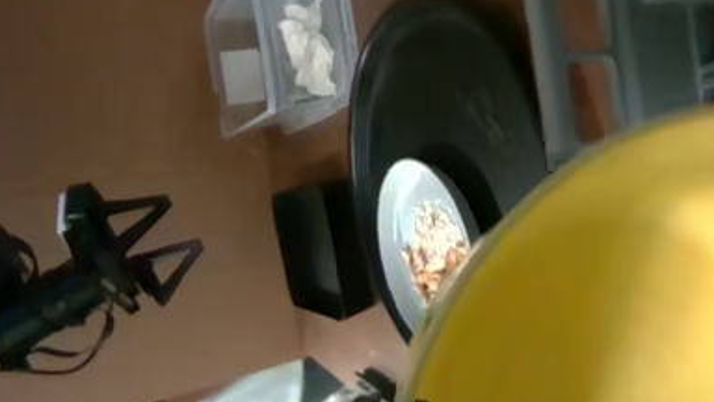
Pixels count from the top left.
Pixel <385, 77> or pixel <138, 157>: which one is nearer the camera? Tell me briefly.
Pixel <385, 77>, it seems.
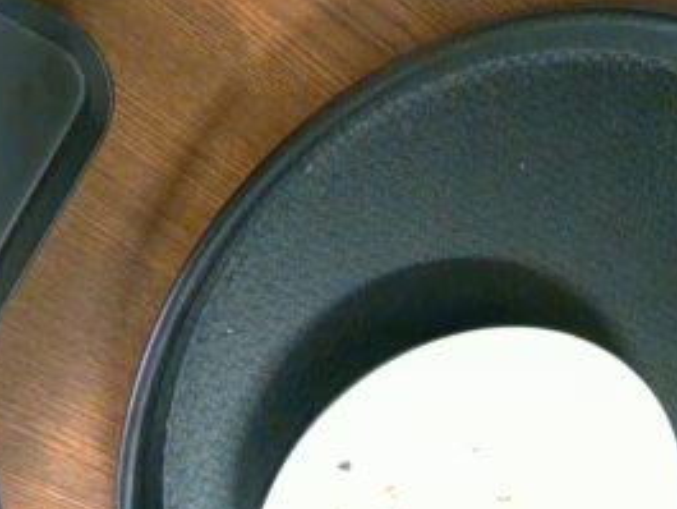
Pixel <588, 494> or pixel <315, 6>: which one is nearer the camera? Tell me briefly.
Pixel <315, 6>, it seems.
